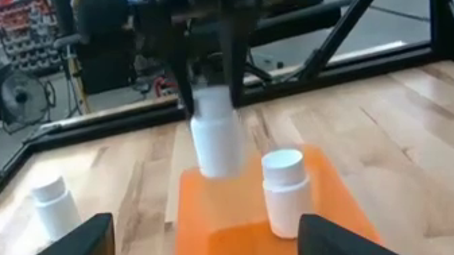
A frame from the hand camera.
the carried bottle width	4cm
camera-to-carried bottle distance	36cm
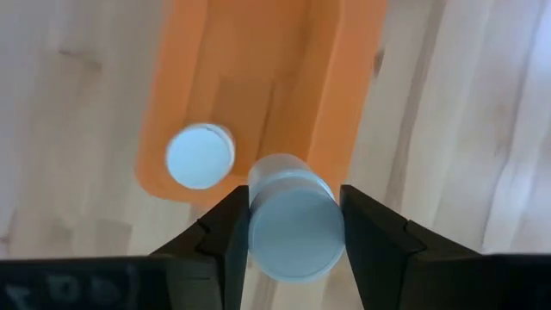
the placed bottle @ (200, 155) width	4cm
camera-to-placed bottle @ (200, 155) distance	16cm
